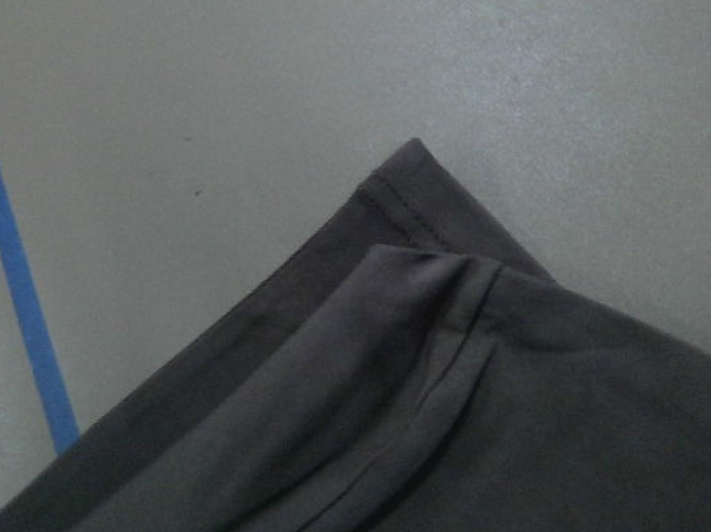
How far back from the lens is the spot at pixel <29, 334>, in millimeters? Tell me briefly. The distance from the camera to the spot at pixel <29, 334> is 218 millimeters.
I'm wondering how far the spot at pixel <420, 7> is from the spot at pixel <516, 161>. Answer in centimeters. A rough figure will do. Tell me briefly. From the spot at pixel <516, 161> to the spot at pixel <420, 7> it is 7 centimeters.
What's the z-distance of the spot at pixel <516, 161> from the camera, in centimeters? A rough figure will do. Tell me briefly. The camera sees the spot at pixel <516, 161> at a depth of 18 centimeters.
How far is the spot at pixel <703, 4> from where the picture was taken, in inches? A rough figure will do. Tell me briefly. Along the camera's viewing axis, the spot at pixel <703, 4> is 7 inches out.
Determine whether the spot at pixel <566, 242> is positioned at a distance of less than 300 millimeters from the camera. Yes
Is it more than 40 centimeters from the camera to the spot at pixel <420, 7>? No
